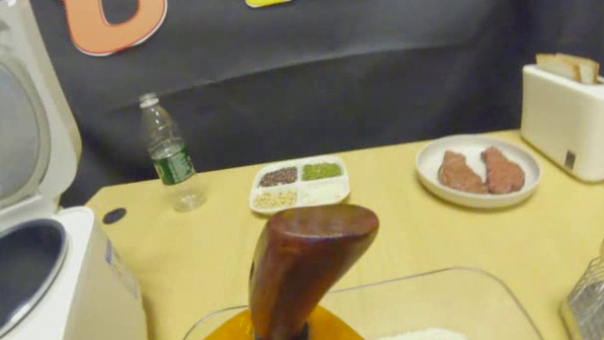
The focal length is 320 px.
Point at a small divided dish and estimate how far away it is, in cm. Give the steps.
Position in the image: (303, 182)
Edge pixels: (251, 192), (348, 175)
Span in the image = sqrt((348 - 251)^2 + (192 - 175)^2) = 98 px
Actual span ≈ 16.4 cm
Distance = focal length * actual span / span in the image = 320 * 16.4 / 98 = 53.6 cm
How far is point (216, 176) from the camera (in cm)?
64.4
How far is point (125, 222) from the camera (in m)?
0.548
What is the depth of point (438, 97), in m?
0.633
